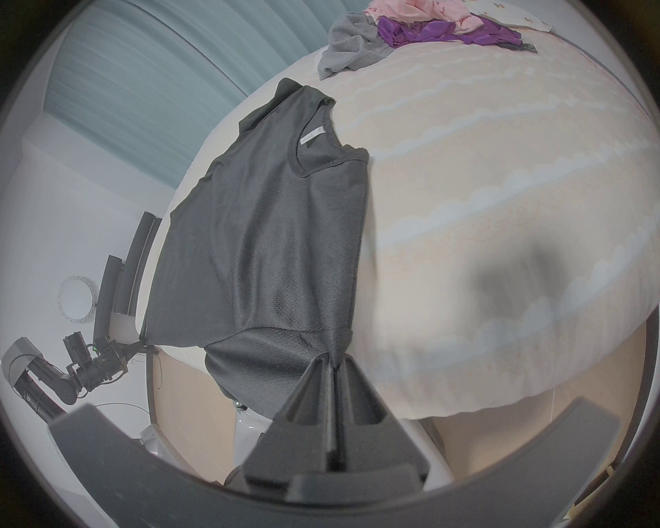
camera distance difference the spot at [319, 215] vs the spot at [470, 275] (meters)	0.048
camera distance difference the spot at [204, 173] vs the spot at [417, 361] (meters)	0.366
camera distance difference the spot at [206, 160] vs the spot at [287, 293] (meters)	0.410
